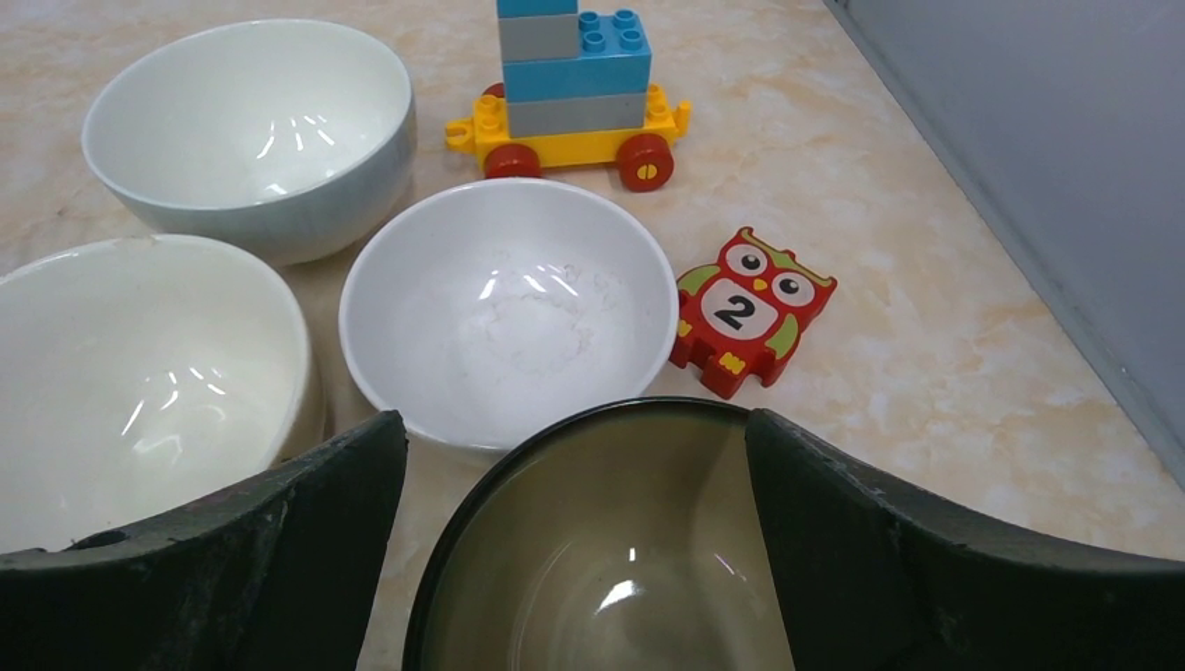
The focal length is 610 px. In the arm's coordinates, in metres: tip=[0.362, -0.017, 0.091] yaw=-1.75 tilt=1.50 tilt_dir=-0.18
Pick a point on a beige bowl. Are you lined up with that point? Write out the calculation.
Beige bowl: pixel (598, 572)
Where the gripper would land if it went straight down: (577, 451)
Offset right in the picture ≈ 0.007 m
Offset up in the picture ≈ -0.019 m
Picture right, in the arm's axes = (cos(yaw), sin(yaw)) = (cos(-1.75), sin(-1.75)) = (-0.178, -0.984)
Picture up, in the arm's axes = (-sin(yaw), cos(yaw)) = (0.984, -0.178)
Move = offset right × picture right + offset up × picture up = 0.007 × (-0.178, -0.984) + (-0.019) × (0.984, -0.178) = (-0.020, -0.004) m
Target = tip + move = (0.362, -0.017) + (-0.020, -0.004) = (0.342, -0.021) m
Length of the move = √((-0.020)² + (-0.004)²) = 0.02040 m
Lined up (within 0.02 m)? 0.02040 ≥ 0.02, so no
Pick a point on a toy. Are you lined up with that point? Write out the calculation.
Toy: pixel (755, 297)
Where the gripper would land if it went straight down: (577, 451)
Offset right in the picture ≈ 0.071 m
Offset up in the picture ≈ 0.088 m
Picture right, in the arm's axes = (cos(yaw), sin(yaw)) = (cos(-1.75), sin(-1.75)) = (-0.178, -0.984)
Picture up, in the arm's axes = (-sin(yaw), cos(yaw)) = (0.984, -0.178)
Move = offset right × picture right + offset up × picture up = 0.071 × (-0.178, -0.984) + 0.088 × (0.984, -0.178) = (0.074, -0.086) m
Target = tip + move = (0.362, -0.017) + (0.074, -0.086) = (0.436, -0.103) m
Length of the move = √(0.074² + (-0.086)²) = 0.113 m
Lined up (within 0.02 m)? 0.113 ≥ 0.02, so no
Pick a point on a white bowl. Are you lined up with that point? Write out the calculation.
White bowl: pixel (249, 132)
Where the gripper would land if it went straight down: (577, 451)
Offset right in the picture ≈ -0.149 m
Offset up in the picture ≈ 0.162 m
Picture right, in the arm's axes = (cos(yaw), sin(yaw)) = (cos(-1.75), sin(-1.75)) = (-0.178, -0.984)
Picture up, in the arm's axes = (-sin(yaw), cos(yaw)) = (0.984, -0.178)
Move = offset right × picture right + offset up × picture up = -0.149 × (-0.178, -0.984) + 0.162 × (0.984, -0.178) = (0.186, 0.118) m
Target = tip + move = (0.362, -0.017) + (0.186, 0.118) = (0.548, 0.101) m
Length of the move = √(0.186² + 0.118²) = 0.220 m
Lined up (within 0.02 m)? 0.220 ≥ 0.02, so no
